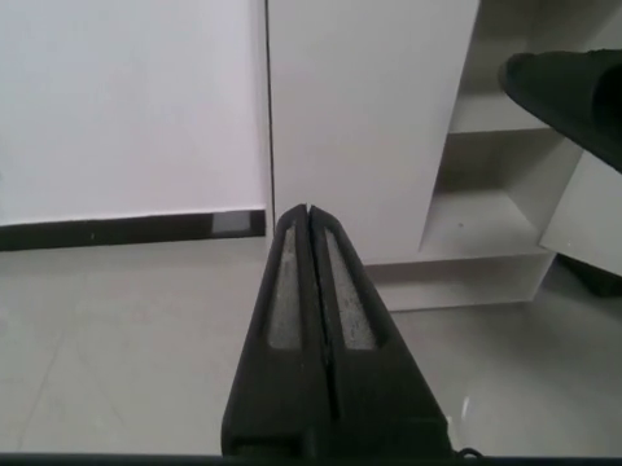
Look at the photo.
1. Depth to the point at (x=207, y=30), please. Spell it out.
Twenty-three inches
2. Camera-to-point at (x=485, y=281) range? Spell it out.
Twenty-nine inches
3. Of the two, the point at (x=83, y=376) and the point at (x=450, y=306), which is closest to the camera?
The point at (x=83, y=376)
4. If I'm looking through this camera, how far away is the point at (x=62, y=96)? Spell it out.
Twenty-four inches
5. Compute the depth of the point at (x=578, y=240) in camera coordinates. Spell it out.
Twenty-four inches
